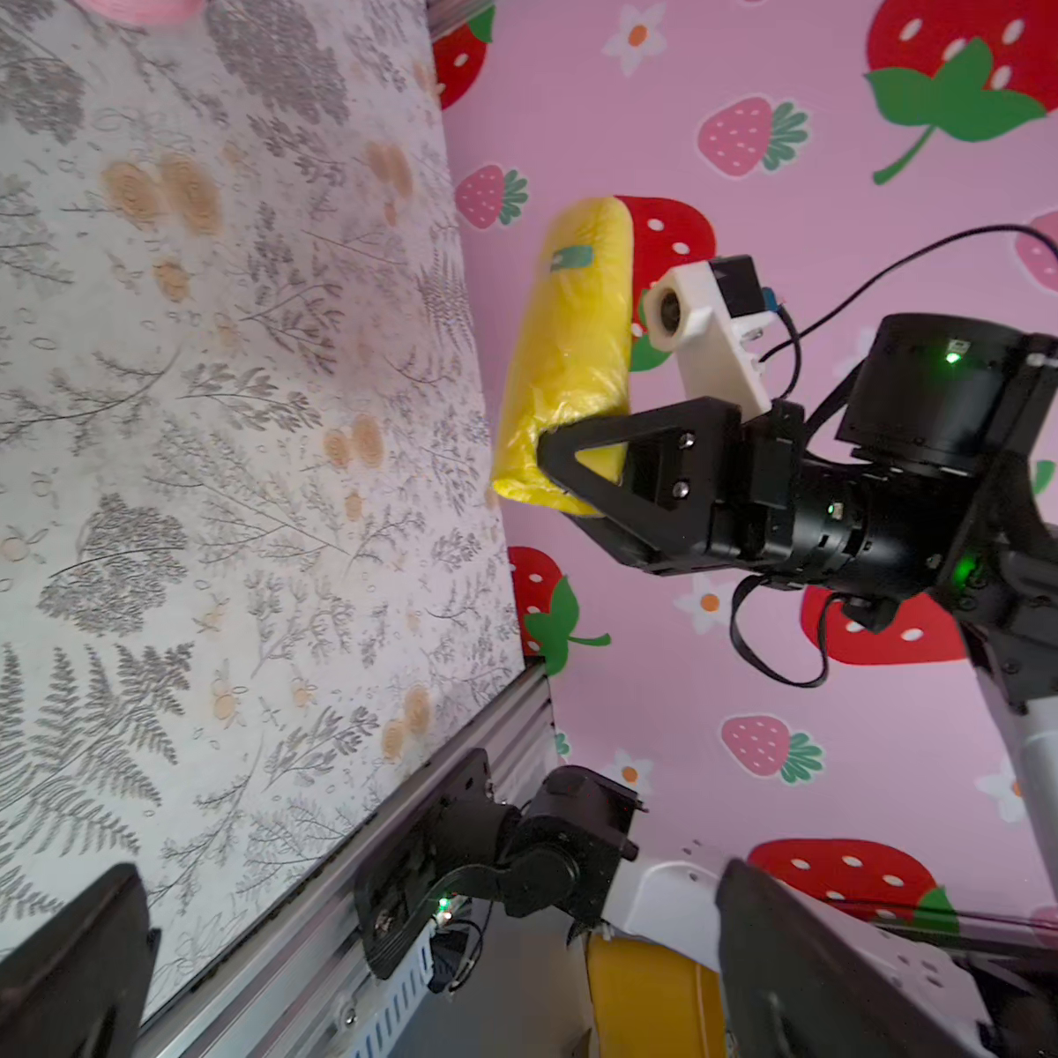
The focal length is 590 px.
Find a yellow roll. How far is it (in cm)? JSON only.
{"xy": [568, 372], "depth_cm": 26.0}
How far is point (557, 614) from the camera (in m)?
0.711
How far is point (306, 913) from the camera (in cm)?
34.1
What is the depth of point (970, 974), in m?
0.351
